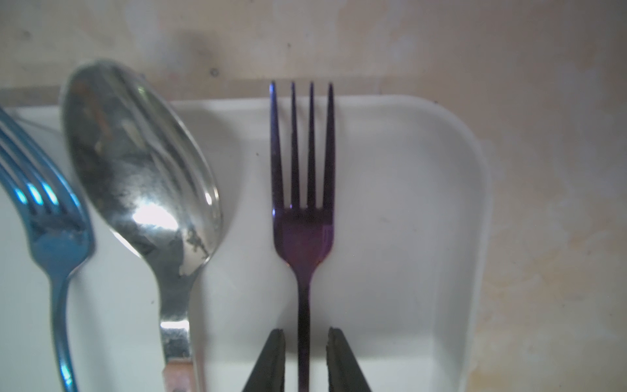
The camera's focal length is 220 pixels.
Say the move that gets the fingers lined up with the silver spoon near <142, 176>. Answer: 60 millimetres to the left, then 62 millimetres up
Sighting down the gripper, is the purple fork near <302, 234> within 20 millimetres of that line? Answer: no
Tell me the along-axis distance from the gripper's tips to the silver spoon near <142, 176>. Answer: 5 millimetres
